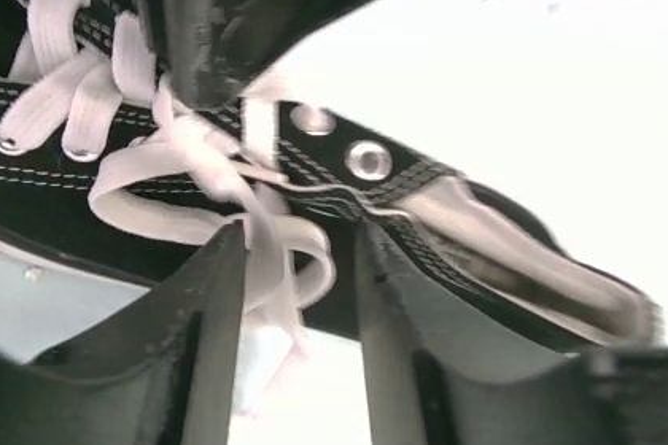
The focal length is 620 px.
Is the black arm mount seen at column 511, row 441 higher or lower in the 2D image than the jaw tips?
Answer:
lower
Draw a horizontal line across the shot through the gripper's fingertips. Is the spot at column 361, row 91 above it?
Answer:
yes
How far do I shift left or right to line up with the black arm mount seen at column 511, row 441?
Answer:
right by 0.019 m
